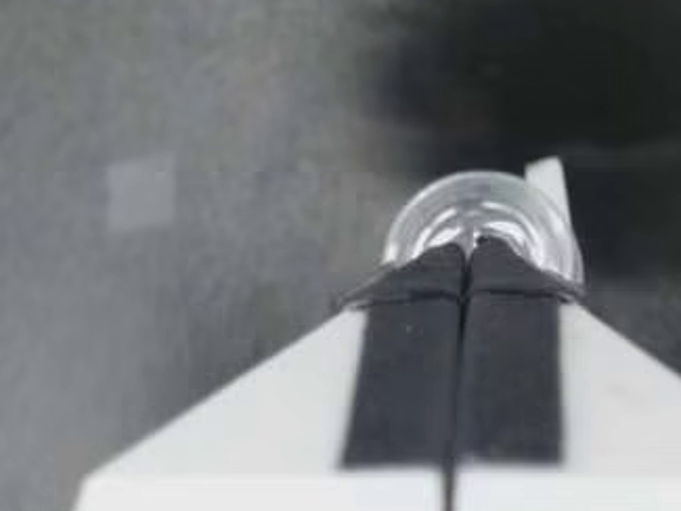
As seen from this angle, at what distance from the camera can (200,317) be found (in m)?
0.344

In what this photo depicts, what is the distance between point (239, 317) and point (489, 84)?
3.49 inches

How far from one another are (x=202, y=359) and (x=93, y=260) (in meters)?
0.043

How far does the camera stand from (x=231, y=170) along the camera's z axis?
35.8cm

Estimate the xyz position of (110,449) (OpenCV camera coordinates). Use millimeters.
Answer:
(-57, 48, 336)

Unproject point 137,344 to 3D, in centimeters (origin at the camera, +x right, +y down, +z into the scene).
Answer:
(-5.2, 2.3, 34.5)

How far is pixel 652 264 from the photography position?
320 mm

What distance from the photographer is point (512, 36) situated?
1.157 feet

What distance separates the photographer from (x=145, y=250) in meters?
0.355

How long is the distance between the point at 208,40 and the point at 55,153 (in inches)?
2.05

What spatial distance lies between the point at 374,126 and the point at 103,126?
76 mm

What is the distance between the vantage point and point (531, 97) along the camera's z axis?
1.131 ft

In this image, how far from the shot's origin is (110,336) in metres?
0.348

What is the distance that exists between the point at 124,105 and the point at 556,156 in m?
0.120

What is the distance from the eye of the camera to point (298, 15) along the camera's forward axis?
0.371 metres

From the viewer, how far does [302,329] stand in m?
0.335

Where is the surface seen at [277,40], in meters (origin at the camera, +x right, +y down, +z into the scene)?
(-0.017, -0.059, 0.369)

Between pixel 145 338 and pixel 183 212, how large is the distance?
0.035 meters
